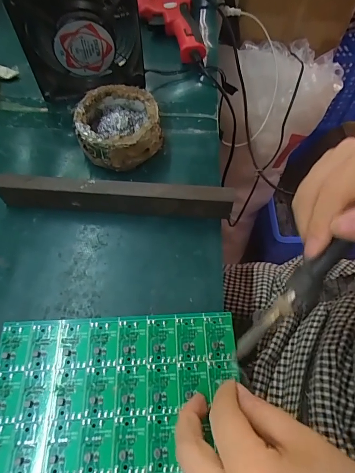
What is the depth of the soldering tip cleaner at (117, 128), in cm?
34.4
